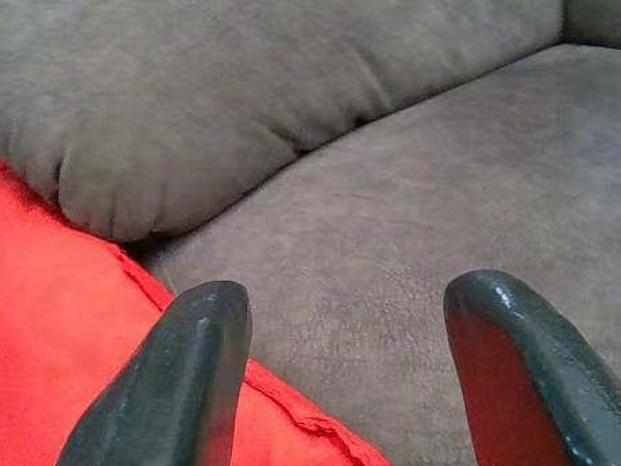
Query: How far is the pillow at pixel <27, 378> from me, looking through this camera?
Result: 10.4 inches
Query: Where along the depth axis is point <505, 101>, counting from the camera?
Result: 17.3 inches
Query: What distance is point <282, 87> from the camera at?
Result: 14.9 inches
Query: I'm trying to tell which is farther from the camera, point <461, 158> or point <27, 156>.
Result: Point <461, 158>
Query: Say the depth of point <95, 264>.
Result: 12.4 inches
